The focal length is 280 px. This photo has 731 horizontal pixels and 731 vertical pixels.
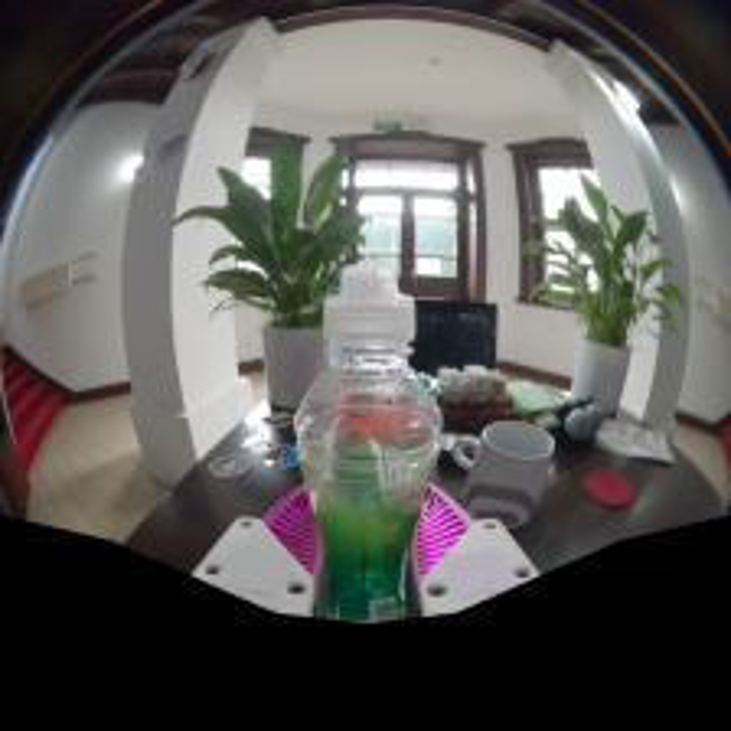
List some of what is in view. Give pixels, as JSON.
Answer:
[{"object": "red coaster", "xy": [621, 491]}]

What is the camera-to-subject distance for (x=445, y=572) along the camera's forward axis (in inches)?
2.54

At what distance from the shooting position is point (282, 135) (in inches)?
129.96
